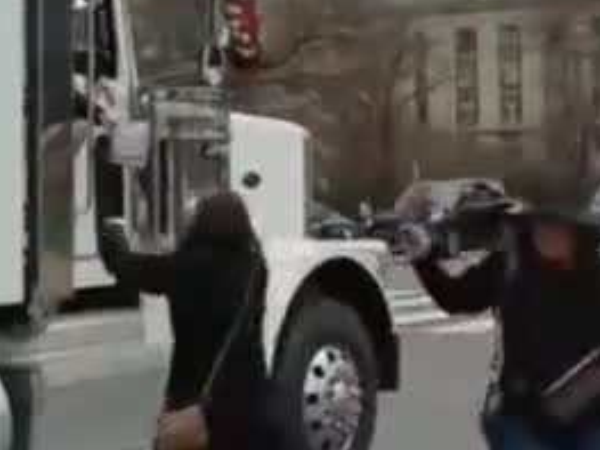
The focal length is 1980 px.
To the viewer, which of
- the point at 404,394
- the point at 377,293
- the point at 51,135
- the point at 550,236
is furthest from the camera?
the point at 404,394

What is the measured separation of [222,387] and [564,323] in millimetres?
1308

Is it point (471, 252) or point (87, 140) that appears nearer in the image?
point (471, 252)

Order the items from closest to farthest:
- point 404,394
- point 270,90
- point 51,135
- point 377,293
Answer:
point 51,135, point 377,293, point 404,394, point 270,90

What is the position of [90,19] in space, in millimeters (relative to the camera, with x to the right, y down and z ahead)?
(-942, -922, 8831)

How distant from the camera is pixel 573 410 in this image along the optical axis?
20.6ft

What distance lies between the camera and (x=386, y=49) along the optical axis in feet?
249

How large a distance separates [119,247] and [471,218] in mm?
1417

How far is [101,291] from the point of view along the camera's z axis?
8.90 metres

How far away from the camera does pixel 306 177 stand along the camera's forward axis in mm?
10473

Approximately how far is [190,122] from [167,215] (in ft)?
1.51

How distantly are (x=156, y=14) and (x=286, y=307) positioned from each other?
4.94ft

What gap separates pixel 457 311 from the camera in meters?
6.51

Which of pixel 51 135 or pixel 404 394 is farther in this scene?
pixel 404 394

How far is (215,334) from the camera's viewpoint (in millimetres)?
7042

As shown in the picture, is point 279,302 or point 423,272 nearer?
point 423,272

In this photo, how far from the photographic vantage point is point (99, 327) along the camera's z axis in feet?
28.1

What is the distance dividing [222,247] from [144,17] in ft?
7.94

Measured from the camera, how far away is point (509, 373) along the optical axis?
6.38 m

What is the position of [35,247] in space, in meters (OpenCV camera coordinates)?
(-1.08, 0.09, 8.06)

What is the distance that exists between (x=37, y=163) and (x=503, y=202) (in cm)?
223

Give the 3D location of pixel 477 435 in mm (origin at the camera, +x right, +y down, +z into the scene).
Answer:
(1142, 1348, 12815)

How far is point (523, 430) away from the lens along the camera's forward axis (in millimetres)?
6380
